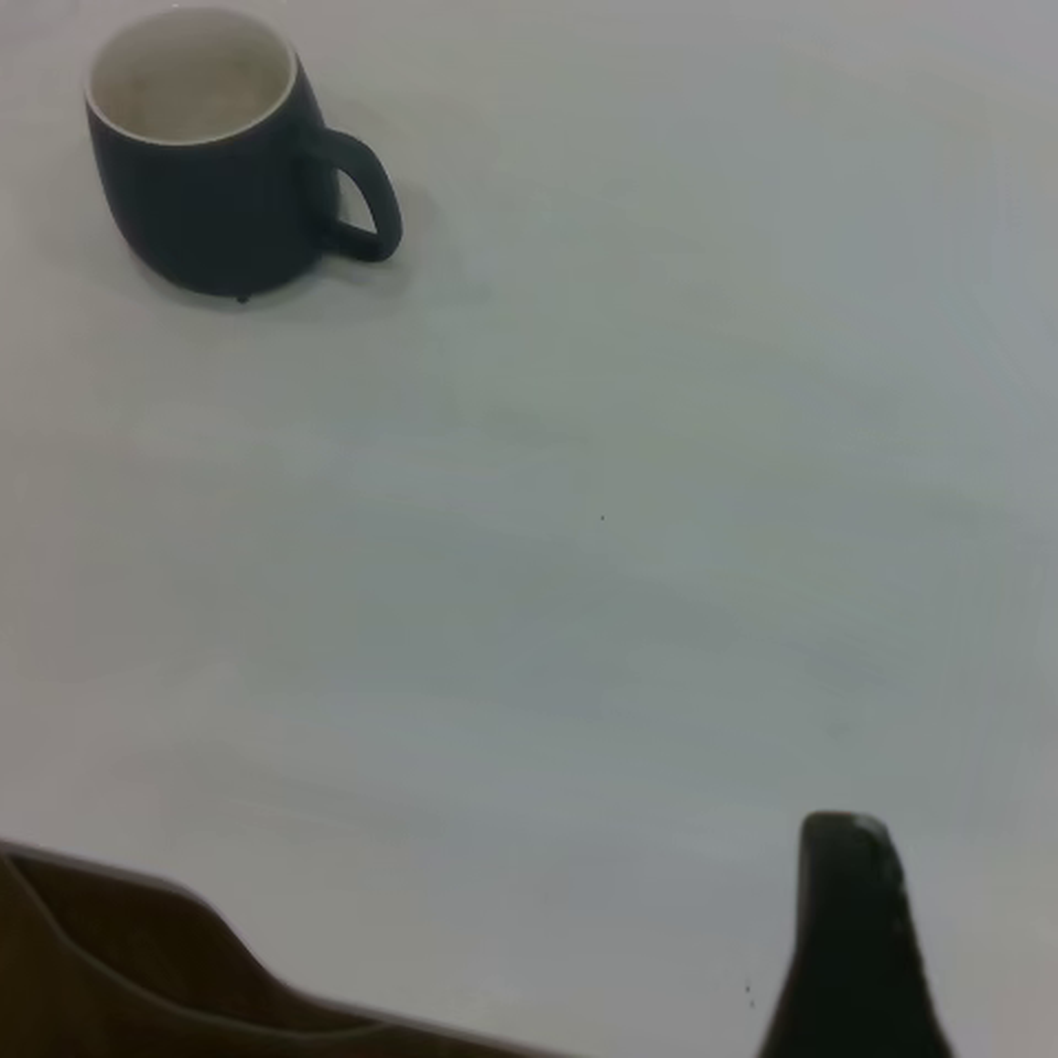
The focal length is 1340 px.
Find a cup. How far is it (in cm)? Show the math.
Pixel: (221, 159)
Edge pixels: (102, 183), (323, 121)
Size in pixels = sqrt((323 - 102)^2 + (183 - 121)^2) = 230 px
True size ≈ 9.0 cm
Distance from the camera = focal length * true size / size in pixels = 1340 * 9.0 / 230 = 52.4 cm
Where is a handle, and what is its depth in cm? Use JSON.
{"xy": [333, 148], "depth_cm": 52.8}
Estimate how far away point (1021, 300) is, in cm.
59.0
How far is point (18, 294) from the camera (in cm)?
57.9
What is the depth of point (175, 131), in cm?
53.4
